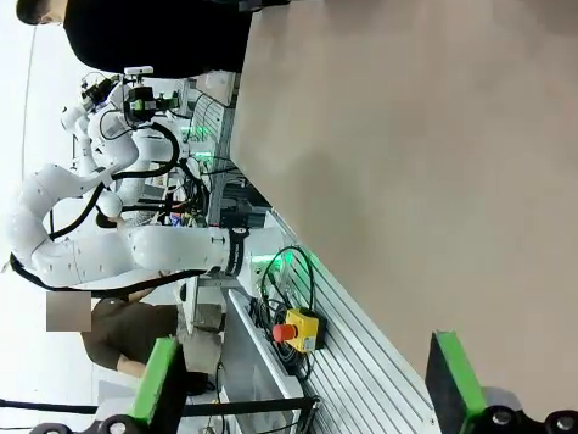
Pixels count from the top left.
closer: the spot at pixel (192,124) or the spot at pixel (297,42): spot at pixel (297,42)
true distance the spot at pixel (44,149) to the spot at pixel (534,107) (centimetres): 503.7
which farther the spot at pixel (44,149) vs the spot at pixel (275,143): spot at pixel (44,149)
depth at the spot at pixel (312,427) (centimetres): 89.3
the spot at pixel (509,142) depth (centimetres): 33.6
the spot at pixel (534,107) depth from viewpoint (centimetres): 30.8
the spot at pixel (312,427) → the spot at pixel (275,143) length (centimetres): 61.3
